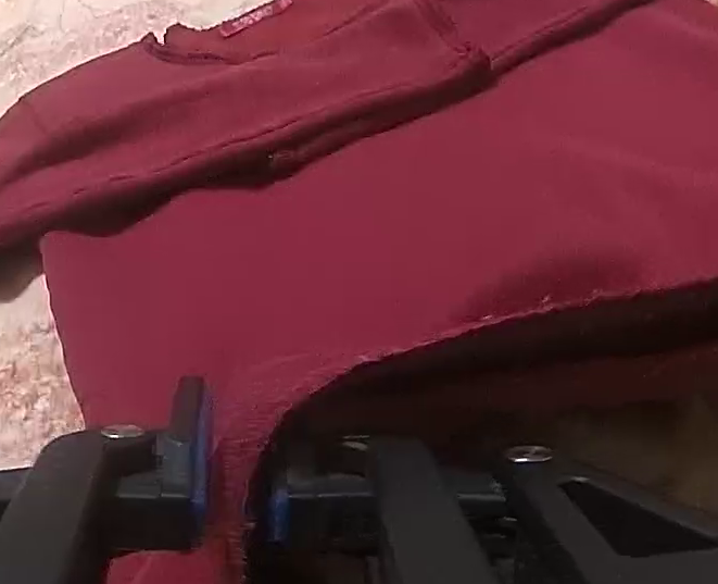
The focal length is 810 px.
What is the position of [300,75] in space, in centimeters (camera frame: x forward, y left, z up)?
(40.8, 2.9, 11.1)

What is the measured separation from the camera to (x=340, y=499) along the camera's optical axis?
10.6 cm

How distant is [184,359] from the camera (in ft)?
0.87

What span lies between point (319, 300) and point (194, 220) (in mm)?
93

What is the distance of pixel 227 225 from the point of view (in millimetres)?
336

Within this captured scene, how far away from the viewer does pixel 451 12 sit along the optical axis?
443mm

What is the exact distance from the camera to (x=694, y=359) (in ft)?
0.59

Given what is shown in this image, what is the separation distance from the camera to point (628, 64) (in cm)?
37.9

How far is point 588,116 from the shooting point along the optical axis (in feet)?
1.14

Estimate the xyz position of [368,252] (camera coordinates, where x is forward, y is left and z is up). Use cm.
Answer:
(29.7, -0.4, 1.4)

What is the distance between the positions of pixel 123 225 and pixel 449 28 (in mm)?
204

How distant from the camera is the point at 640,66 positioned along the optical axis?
1.227 ft

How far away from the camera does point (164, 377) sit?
25.6 cm

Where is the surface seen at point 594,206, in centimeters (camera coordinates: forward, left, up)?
(29.3, -8.8, 3.0)

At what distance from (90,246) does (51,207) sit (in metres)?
0.03

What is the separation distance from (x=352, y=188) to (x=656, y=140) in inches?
5.16

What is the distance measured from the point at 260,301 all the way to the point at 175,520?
185 mm

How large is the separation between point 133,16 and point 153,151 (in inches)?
11.76
